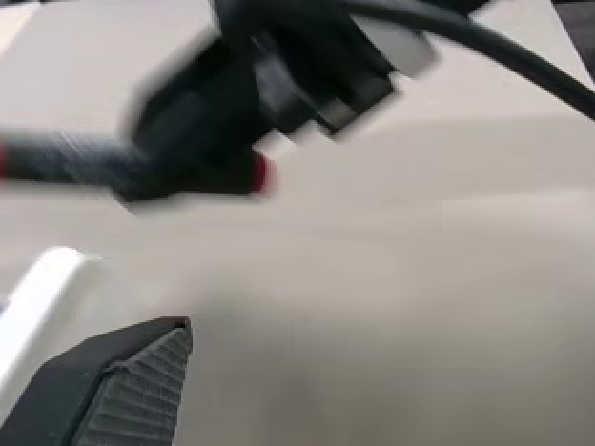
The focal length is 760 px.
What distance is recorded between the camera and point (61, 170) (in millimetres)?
247

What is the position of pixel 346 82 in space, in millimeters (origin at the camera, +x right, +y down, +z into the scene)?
(15, -41, 227)

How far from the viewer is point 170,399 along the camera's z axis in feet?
0.313

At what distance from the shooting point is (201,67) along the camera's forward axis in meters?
0.241

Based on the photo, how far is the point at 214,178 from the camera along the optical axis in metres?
0.254

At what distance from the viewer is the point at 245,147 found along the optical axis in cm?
24.8

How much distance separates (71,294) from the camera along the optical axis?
0.194 m

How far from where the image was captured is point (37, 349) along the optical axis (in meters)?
0.180

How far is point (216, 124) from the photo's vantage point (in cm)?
23.8

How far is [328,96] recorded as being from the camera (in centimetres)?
22.8
